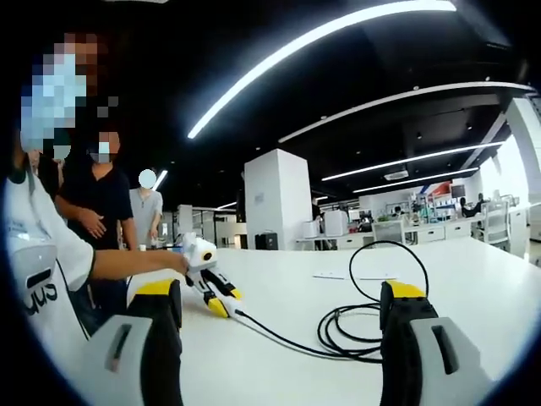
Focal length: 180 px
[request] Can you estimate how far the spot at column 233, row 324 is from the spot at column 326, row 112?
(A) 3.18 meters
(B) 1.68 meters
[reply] A
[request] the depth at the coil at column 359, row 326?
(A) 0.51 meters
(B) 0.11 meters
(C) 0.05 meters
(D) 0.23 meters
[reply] D
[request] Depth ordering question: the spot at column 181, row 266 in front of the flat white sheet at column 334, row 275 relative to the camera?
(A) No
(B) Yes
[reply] B
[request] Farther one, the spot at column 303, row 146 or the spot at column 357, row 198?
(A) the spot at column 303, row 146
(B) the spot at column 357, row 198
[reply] B
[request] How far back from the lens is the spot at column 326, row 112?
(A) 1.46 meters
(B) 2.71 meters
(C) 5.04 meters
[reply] B
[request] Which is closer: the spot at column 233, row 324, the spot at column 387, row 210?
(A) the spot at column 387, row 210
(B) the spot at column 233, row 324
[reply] B
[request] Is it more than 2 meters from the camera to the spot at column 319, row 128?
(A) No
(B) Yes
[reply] B
